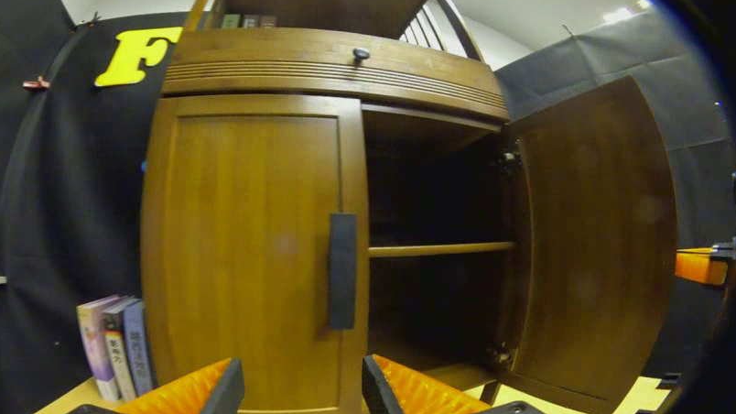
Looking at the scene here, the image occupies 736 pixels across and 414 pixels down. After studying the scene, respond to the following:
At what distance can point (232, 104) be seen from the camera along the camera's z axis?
12.75 inches

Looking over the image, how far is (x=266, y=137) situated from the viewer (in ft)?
1.10

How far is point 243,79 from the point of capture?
0.33 metres

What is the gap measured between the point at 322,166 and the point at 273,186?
67mm

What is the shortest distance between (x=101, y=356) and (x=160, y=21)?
1.28m

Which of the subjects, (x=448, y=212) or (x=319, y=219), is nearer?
(x=319, y=219)

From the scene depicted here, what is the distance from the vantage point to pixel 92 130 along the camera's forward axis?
1.805ft

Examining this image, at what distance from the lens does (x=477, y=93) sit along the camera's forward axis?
0.46 metres

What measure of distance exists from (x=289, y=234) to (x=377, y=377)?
245mm

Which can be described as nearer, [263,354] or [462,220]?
[263,354]

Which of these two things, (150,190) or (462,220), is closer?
(150,190)

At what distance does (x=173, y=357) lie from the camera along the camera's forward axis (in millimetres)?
263

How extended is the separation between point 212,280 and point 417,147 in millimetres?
467

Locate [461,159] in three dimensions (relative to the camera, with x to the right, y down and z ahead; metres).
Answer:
(0.202, -0.112, 0.594)

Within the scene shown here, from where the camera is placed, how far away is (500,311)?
450 millimetres

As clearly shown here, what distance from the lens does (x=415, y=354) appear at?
0.57 m

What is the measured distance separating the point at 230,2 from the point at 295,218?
32.83 inches

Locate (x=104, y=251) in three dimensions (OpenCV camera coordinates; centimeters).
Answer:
(-69.5, 13.2, 54.2)

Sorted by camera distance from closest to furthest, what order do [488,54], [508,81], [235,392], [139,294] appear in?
1. [235,392]
2. [139,294]
3. [508,81]
4. [488,54]

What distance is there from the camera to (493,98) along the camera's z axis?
0.47m

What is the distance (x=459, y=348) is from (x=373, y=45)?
67.9 cm

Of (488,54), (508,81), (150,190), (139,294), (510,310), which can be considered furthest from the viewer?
(488,54)

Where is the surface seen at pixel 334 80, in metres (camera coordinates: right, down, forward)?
(-0.038, -0.201, 0.374)
